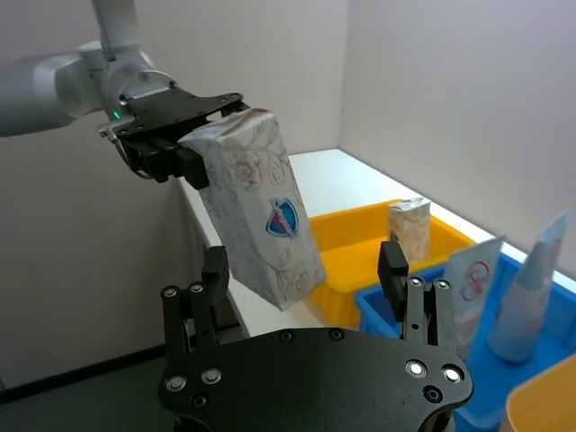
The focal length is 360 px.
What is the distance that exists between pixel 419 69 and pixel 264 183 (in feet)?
2.12

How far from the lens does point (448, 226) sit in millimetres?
544

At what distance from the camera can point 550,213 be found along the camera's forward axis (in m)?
0.54

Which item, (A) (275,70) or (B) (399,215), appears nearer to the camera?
(B) (399,215)

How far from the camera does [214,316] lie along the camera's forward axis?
14.9cm

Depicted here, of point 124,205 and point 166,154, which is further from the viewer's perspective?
point 124,205

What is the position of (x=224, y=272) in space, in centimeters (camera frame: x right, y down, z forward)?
(-3.0, 2.7, 16.4)

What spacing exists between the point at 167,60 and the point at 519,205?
0.77 meters

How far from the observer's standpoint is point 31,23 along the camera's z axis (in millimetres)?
694

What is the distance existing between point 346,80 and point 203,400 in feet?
3.15

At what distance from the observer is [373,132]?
902mm

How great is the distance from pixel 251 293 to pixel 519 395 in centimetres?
34.8

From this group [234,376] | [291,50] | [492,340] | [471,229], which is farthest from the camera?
[291,50]

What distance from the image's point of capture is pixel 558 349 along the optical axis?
40.6cm

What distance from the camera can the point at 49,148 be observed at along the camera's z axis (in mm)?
795

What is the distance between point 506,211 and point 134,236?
877 millimetres

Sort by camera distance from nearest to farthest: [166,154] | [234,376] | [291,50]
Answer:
[234,376] → [166,154] → [291,50]

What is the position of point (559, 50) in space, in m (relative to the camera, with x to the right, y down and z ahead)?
(0.362, -0.218, 0.470)

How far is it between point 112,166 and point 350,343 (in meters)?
0.89

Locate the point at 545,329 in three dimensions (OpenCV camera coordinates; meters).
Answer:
(0.314, 0.142, 0.428)

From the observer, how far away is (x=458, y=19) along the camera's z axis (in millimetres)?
599

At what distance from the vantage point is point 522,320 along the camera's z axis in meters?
0.35

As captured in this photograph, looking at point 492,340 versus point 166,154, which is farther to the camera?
point 492,340
